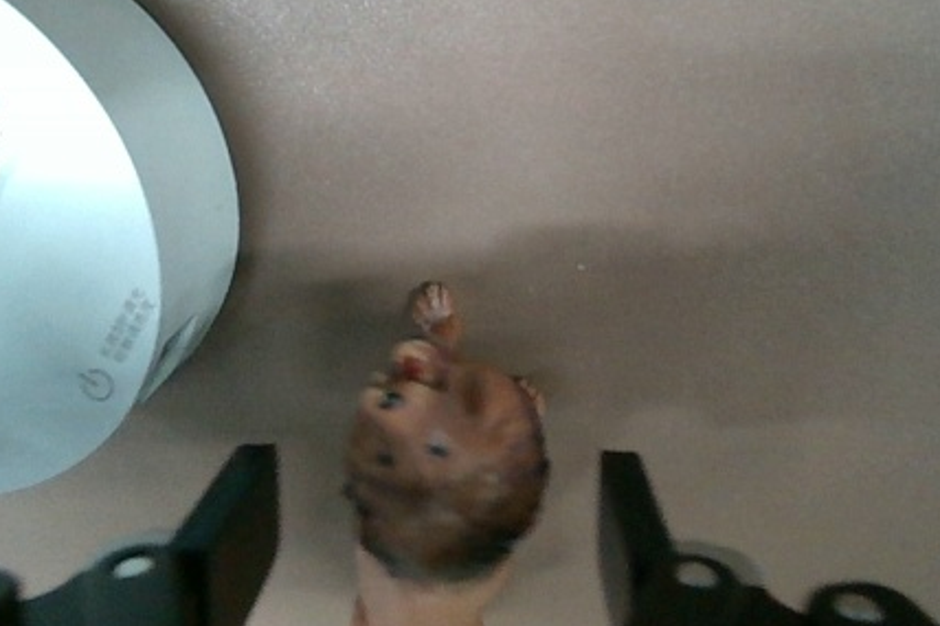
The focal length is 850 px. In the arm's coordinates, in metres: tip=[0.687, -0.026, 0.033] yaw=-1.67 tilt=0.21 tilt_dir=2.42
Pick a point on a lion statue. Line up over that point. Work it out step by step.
Lion statue: at (444, 484)
Spot straight below the gripper: (436, 522)
Error right in the image ≈ 0.008 m
Error up in the image ≈ 0.029 m
Image right, in the arm's axes = (cos(yaw), sin(yaw)) = (cos(-1.67), sin(-1.67)) = (-0.099, -0.995)
Image up, in the arm's axes = (-sin(yaw), cos(yaw)) = (0.995, -0.099)
Move = error right × image right + error up × image up = 0.008 × (-0.099, -0.995) + 0.029 × (0.995, -0.099) = (0.028, -0.011) m
New position = tip + move = (0.687, -0.026) + (0.028, -0.011) = (0.715, -0.037) m
Length of the move = √(0.028² + (-0.011)²) = 0.030 m
Lined up already (within 0.02 m)? 0.030 ≥ 0.02, so no
